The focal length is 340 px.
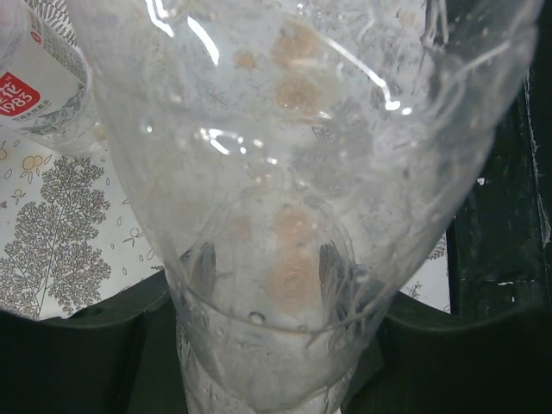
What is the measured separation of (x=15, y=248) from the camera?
0.256 metres

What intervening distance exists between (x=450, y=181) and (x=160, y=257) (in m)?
0.226

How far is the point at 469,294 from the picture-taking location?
0.806 ft

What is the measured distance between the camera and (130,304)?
0.080m

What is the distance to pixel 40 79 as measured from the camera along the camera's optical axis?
0.178 meters

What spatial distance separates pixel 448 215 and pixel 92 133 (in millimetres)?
268

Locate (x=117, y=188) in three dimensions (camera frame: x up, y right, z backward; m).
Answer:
(0.017, -0.117, -0.261)

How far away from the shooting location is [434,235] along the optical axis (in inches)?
9.97

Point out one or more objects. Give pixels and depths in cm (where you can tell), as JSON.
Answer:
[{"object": "red label", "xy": [15, 97], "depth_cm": 17.3}, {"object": "bottle", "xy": [293, 128]}]

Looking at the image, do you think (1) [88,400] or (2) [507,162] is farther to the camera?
(2) [507,162]

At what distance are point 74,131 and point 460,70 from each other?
291 millimetres

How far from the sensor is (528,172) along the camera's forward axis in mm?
256

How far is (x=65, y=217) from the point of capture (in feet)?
0.849

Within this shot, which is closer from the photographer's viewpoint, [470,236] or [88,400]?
[88,400]

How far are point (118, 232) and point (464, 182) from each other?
268 millimetres

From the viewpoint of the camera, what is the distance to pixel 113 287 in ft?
0.820

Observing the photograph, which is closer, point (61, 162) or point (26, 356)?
point (26, 356)

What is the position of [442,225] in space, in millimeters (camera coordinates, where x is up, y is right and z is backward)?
(-12, 131, -255)
